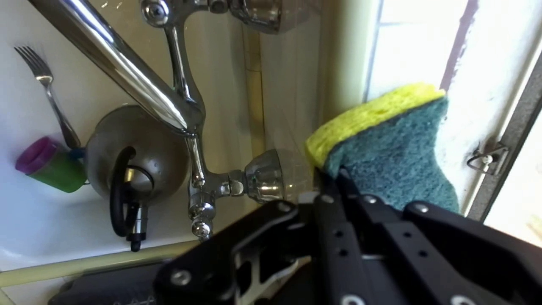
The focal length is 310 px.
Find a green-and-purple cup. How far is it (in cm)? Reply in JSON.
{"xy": [63, 171], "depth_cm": 59.2}
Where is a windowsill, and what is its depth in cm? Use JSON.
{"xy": [414, 46], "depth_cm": 15.1}
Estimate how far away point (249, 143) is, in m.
0.51
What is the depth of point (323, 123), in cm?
18.1
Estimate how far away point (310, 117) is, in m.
0.20
